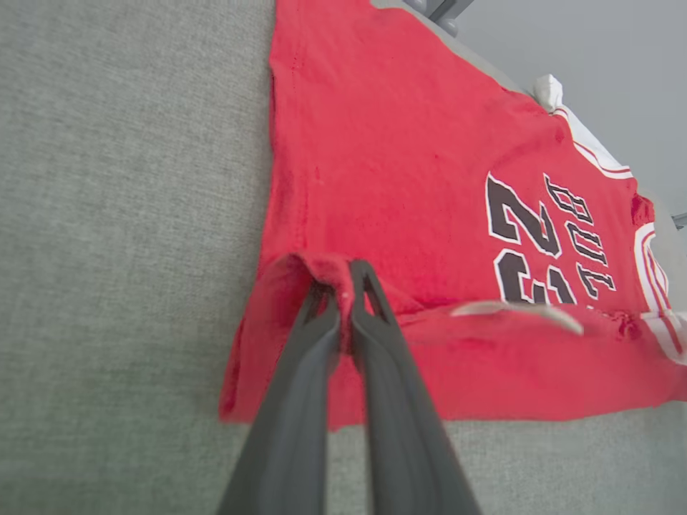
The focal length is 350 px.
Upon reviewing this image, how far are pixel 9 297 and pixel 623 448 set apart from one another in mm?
338

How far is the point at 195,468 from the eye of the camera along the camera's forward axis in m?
0.105

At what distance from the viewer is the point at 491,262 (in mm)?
195

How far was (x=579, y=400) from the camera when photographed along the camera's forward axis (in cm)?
20.7

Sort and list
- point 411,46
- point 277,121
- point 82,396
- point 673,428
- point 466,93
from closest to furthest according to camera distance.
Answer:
point 82,396, point 277,121, point 411,46, point 466,93, point 673,428

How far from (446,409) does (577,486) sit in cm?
11.7

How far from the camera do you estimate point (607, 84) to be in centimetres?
60.2

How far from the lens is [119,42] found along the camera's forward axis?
0.126m

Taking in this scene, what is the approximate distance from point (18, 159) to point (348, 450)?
0.472 ft

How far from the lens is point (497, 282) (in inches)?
7.58

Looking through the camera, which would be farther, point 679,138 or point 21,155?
point 679,138

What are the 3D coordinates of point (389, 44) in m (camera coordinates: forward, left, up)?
(0.208, -0.028, 0.131)

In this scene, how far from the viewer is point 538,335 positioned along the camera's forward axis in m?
0.198

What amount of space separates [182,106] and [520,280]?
195 millimetres

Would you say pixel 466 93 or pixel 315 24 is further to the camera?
pixel 466 93

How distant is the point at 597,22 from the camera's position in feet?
1.637

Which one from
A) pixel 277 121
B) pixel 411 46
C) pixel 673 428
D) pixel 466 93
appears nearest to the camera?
pixel 277 121

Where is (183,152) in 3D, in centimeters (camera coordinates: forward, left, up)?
(12.6, 5.8, 3.8)

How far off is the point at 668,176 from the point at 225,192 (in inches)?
44.62

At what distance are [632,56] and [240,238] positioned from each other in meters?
0.749

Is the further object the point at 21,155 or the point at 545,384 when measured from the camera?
the point at 545,384

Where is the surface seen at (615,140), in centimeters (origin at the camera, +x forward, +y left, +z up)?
(73.7, -60.4, 26.1)

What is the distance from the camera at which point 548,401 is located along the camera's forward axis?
7.60 inches
